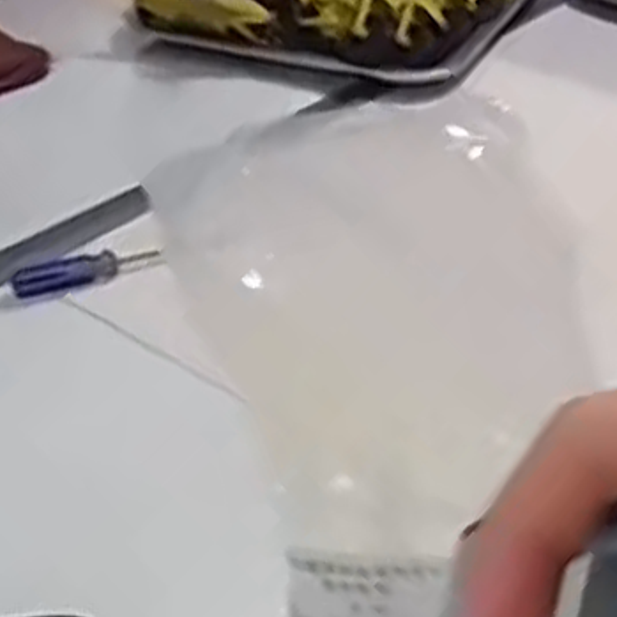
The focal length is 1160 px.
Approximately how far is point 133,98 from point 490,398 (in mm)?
559

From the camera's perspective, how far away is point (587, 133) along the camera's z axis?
689 millimetres

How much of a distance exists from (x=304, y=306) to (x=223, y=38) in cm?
51.0

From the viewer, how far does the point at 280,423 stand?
0.34 m

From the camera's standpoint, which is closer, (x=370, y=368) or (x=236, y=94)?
(x=370, y=368)

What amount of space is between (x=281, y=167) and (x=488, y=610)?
0.18 m

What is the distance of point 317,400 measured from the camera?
334 millimetres

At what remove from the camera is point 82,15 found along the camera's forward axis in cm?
89.9

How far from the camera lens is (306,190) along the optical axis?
330mm

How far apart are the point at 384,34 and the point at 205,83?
0.13 meters

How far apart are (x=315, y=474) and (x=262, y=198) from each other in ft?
0.26

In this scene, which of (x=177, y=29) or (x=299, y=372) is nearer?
(x=299, y=372)

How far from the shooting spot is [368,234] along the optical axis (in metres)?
0.33

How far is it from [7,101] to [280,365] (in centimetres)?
54.6

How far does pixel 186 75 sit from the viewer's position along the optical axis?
2.694 feet

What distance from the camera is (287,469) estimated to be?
0.34 metres

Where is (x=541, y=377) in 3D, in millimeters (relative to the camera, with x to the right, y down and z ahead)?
(66, 20, 324)

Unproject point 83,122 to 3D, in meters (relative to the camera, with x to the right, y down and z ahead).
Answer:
(-0.154, -0.128, 0.833)

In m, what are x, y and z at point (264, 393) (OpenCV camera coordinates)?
(-0.012, 0.025, 0.337)

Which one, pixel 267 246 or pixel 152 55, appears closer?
pixel 267 246

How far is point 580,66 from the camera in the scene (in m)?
0.92
